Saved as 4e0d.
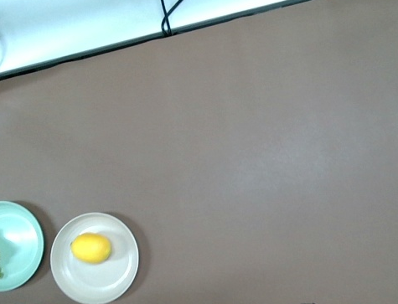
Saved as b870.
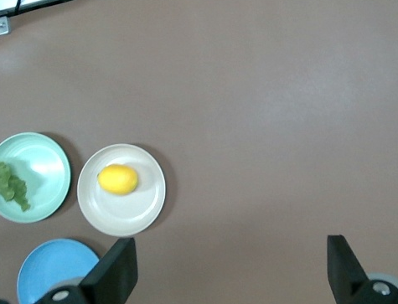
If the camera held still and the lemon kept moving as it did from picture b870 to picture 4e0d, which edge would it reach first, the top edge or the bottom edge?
The bottom edge
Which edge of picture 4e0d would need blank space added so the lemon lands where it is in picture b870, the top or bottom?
Bottom
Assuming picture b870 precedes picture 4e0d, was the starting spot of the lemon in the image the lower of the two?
No
